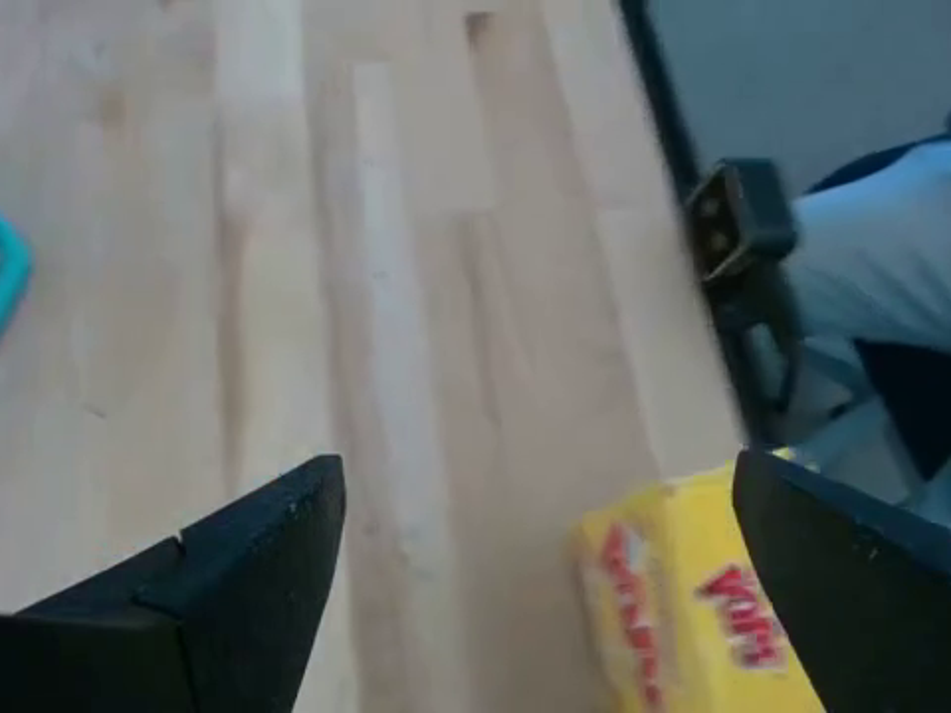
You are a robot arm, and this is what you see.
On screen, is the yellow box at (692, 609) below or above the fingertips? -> below
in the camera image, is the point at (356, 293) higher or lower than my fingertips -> higher
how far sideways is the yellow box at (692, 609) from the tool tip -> 42 mm to the right
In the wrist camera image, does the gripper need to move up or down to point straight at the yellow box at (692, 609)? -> down
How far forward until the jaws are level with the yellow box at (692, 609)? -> 29 mm
